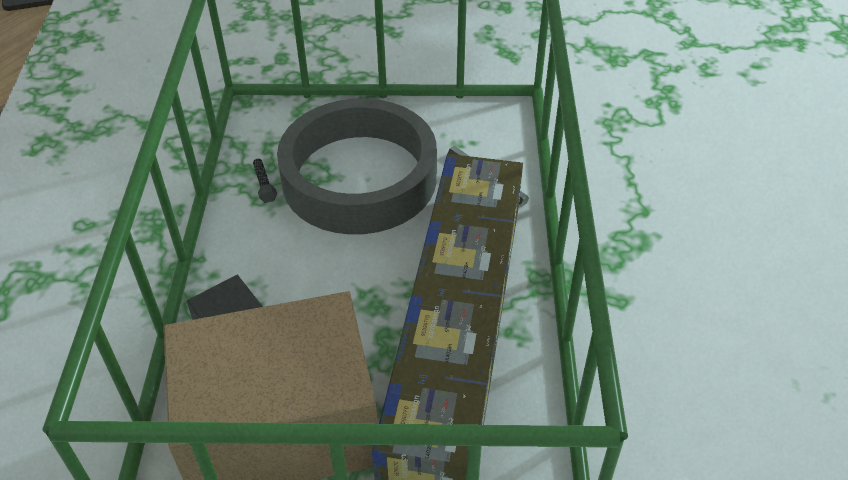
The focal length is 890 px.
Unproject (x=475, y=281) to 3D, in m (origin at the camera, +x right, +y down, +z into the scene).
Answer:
(0.025, 0.020, 0.435)

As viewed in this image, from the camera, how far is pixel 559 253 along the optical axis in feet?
1.55

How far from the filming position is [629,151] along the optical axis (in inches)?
21.80

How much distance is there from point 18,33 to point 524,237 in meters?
1.12

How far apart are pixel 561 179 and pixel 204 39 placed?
283mm

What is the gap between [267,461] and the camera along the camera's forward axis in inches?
15.05

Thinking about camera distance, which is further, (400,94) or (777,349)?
(400,94)

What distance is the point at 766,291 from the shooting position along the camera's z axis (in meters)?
0.48

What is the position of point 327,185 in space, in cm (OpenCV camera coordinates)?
(-5.8, -3.3, 53.5)

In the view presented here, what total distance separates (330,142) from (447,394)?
0.22 metres

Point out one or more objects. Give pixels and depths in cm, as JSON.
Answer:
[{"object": "bolt", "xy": [265, 186], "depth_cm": 52.1}, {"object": "box", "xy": [452, 316], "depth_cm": 42.1}]

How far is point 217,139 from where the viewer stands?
552 mm

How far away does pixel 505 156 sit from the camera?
1.809 ft

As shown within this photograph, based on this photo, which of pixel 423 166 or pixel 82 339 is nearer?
pixel 82 339

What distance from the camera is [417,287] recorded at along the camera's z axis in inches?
17.05

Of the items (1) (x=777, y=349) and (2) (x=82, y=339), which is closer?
(2) (x=82, y=339)

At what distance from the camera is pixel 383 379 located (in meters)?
0.44

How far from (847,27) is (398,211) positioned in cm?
37.7
